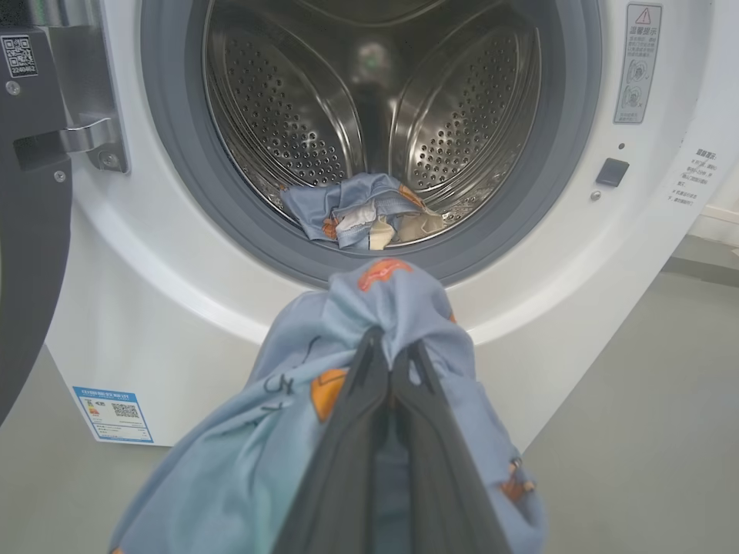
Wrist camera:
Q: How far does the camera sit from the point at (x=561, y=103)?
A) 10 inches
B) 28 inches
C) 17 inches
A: A)
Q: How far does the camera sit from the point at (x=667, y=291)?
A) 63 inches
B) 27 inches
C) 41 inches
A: C)
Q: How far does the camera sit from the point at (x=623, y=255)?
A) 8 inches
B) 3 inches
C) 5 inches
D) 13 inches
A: D)
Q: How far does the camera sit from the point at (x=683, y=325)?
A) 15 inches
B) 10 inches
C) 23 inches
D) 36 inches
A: D)
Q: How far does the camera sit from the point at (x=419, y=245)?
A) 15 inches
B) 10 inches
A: A)
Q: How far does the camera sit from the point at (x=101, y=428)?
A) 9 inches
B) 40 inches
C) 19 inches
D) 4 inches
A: C)
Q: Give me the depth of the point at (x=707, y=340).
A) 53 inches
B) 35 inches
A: B)
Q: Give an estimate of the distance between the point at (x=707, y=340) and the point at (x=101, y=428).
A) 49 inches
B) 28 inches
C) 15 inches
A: A)
